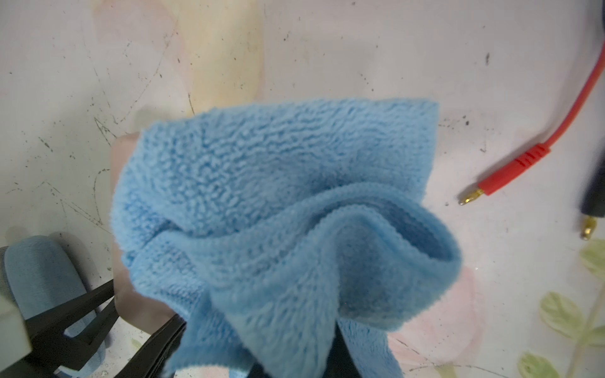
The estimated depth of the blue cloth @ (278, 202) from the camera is 63 mm.
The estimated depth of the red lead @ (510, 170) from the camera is 119 mm.
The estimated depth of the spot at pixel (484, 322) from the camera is 147 mm.
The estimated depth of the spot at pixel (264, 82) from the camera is 147 mm.
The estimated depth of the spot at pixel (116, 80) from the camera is 176 mm.
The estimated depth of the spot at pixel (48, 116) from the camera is 206 mm.
